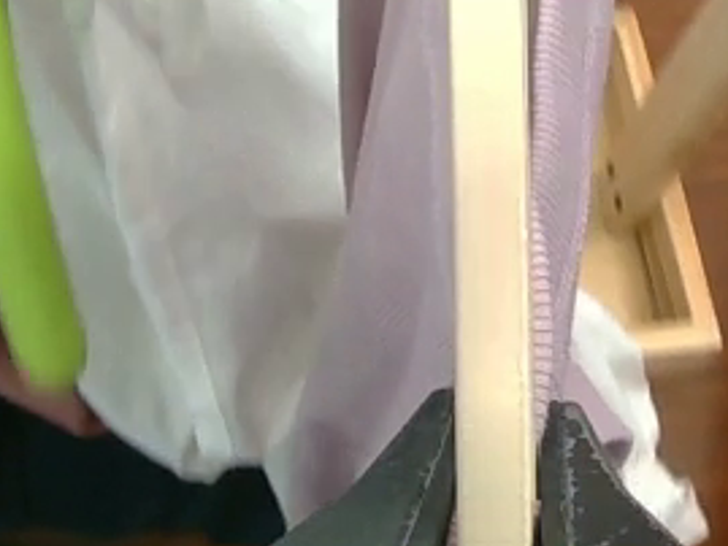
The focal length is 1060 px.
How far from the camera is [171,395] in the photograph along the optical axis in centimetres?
36.6

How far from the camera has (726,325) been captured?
629 millimetres

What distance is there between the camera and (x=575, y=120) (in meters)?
0.127

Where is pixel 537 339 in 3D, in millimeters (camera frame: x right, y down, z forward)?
(18, 7, 108)

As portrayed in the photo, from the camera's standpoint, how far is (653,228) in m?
0.612

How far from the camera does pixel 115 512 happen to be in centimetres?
50.0

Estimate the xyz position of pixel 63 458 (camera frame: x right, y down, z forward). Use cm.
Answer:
(-12.4, 7.8, 47.8)

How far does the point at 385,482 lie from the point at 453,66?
0.043m

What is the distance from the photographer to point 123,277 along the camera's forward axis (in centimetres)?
32.6

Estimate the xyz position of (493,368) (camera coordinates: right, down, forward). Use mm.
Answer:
(13, 9, 104)

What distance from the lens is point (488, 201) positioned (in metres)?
0.102

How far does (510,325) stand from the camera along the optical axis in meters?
0.103

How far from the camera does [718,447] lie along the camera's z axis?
23.36 inches
